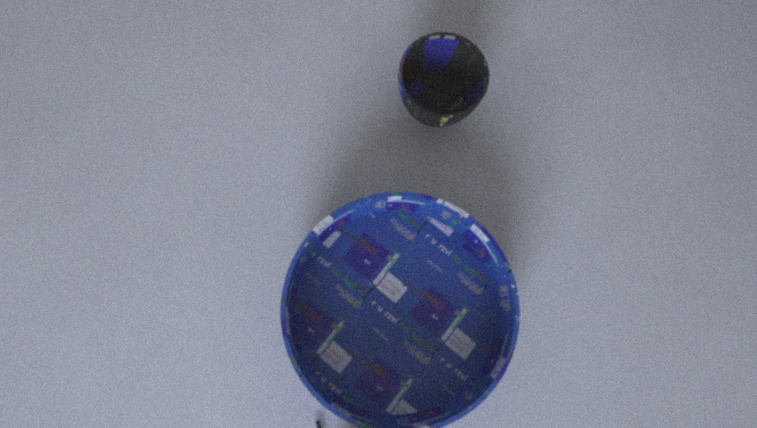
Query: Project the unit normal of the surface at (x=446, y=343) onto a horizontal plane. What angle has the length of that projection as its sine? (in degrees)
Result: 0°.
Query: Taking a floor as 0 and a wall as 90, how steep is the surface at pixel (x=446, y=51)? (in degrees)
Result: 81°.
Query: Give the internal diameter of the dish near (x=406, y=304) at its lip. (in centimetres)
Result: 13.4 centimetres.
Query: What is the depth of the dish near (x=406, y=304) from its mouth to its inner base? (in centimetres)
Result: 4.2 centimetres.
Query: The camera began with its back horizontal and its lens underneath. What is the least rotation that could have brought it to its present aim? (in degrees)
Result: 11°.
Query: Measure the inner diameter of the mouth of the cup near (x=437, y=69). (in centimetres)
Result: 5.4 centimetres.
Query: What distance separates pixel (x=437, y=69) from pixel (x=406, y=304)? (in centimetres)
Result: 16.5 centimetres.
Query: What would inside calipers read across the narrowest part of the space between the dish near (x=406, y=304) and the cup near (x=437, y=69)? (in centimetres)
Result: 5.1 centimetres.
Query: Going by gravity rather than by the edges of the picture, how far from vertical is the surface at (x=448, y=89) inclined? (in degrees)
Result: 90°.
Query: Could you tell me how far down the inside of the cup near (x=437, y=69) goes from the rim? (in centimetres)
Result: 4.0 centimetres.
